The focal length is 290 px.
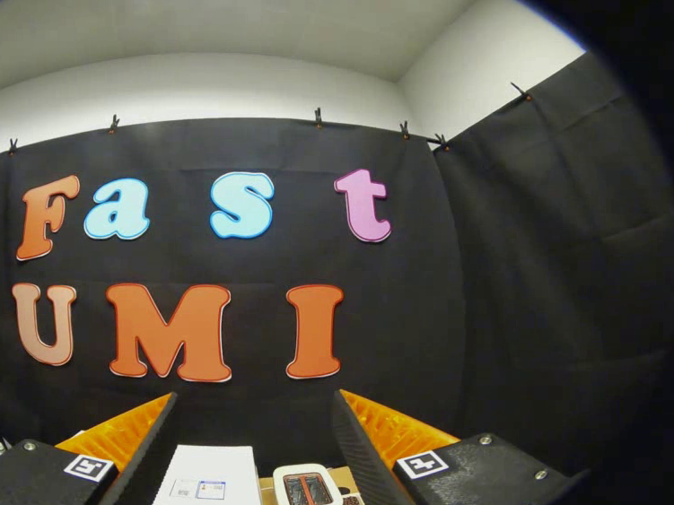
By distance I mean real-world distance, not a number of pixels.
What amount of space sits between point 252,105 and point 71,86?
1.60 meters

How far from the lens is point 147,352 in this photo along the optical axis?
0.59 m

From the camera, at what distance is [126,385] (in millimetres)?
554

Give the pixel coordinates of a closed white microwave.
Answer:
[206,501]

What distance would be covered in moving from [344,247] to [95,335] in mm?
761

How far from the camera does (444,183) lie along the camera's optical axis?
1.09m

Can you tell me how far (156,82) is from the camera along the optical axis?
1559mm

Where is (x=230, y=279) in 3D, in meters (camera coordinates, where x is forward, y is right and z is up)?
(0.713, -0.271, -0.078)

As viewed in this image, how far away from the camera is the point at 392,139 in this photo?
3.492 ft

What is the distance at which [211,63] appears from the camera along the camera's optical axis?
1787 millimetres

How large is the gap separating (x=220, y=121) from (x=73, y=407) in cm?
118.5

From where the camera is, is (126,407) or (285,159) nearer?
(126,407)

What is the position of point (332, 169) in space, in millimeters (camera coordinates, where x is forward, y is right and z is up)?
(918, -2, 306)

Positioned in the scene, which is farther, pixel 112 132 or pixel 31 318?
pixel 112 132

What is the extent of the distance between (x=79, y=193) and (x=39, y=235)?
214mm

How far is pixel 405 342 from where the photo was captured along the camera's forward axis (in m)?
0.81

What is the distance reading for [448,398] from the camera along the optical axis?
0.80m

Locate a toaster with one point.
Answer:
(306, 500)

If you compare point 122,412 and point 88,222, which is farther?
point 88,222
